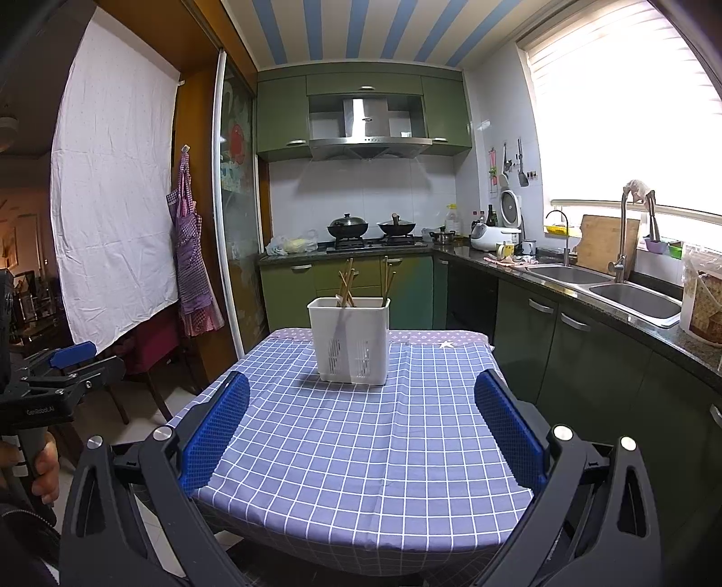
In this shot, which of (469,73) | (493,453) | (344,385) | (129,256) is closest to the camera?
(493,453)

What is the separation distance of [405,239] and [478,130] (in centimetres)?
116.6

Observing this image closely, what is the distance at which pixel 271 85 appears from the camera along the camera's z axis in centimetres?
167.4

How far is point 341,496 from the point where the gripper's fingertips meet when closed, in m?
0.25

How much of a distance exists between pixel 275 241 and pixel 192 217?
0.92 meters

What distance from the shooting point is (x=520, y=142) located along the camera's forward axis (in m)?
1.45

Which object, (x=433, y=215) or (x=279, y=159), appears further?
(x=433, y=215)

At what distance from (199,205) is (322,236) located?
127.9cm

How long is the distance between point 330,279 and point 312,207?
795 millimetres

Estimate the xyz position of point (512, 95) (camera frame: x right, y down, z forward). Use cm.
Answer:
(108.5, -143.1, 134.7)

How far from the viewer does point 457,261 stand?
1569mm

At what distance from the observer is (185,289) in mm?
1299

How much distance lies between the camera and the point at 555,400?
74.8 cm

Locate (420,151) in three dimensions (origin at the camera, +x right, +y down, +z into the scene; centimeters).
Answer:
(51.1, -122.4, 205.0)

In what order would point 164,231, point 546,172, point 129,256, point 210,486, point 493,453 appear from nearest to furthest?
point 210,486 → point 493,453 → point 129,256 → point 164,231 → point 546,172

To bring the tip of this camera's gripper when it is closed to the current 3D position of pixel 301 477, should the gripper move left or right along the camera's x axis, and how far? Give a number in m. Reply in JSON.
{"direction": "left", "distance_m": 0.077}

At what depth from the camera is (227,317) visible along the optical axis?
1.45m

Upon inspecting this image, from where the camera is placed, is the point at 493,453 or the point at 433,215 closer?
the point at 493,453

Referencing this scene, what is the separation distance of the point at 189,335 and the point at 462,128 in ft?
8.30

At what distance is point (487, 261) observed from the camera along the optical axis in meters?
1.30

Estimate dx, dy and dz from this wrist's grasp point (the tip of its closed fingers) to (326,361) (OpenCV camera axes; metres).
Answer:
(-0.064, 0.084, 0.395)

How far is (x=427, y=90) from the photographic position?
1787mm

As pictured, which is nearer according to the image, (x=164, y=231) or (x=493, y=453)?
(x=493, y=453)

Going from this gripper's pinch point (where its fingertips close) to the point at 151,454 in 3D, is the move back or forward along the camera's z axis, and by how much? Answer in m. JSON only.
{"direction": "back", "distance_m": 0.074}

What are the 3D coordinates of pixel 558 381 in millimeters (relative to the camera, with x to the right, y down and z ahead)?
(682, 284, 741)

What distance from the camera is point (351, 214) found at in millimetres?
2406

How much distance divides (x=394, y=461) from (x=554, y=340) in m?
0.77
